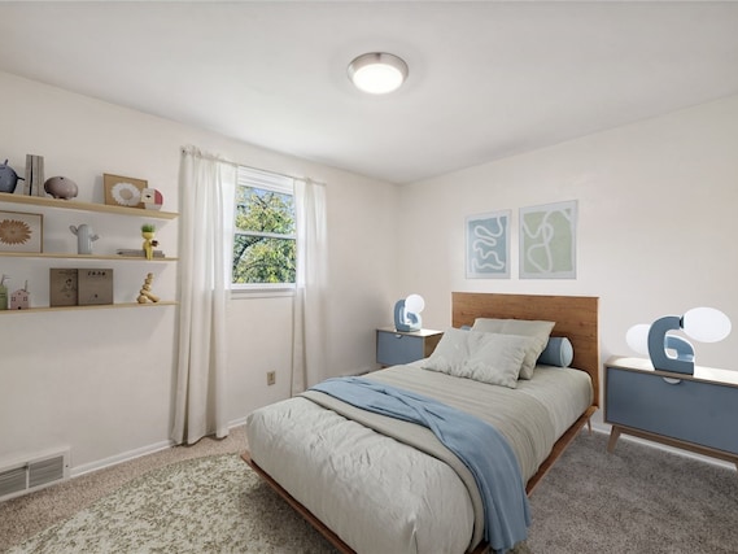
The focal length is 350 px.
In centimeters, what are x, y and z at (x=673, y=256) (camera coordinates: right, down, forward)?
(223, -15, 255)

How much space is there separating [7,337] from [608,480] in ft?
12.5

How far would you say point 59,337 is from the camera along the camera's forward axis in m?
2.24

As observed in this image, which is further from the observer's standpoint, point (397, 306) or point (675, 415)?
point (397, 306)

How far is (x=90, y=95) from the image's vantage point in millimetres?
2324

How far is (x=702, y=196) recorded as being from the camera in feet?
8.03

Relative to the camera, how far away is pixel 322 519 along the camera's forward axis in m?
1.56

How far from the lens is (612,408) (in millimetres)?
2506

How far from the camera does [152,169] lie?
262 centimetres

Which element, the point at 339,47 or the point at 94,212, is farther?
the point at 94,212

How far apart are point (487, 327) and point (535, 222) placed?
1091 mm

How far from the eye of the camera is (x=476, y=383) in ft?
7.98

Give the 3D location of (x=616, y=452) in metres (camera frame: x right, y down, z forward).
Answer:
(1.82, 1.29, 2.57)

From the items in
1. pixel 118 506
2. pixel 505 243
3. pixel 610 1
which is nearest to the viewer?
pixel 610 1

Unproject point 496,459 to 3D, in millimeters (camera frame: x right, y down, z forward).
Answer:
(565, 814, 1551)

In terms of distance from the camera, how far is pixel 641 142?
268 cm

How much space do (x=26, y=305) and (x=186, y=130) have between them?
63.8 inches

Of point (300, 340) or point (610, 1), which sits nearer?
point (610, 1)

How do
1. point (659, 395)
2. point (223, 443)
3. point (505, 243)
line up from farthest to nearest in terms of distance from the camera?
point (505, 243) → point (223, 443) → point (659, 395)

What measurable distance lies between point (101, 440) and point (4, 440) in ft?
1.61

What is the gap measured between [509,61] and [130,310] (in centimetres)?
296

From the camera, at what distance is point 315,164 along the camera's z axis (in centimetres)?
365

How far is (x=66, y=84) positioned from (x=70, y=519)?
101 inches
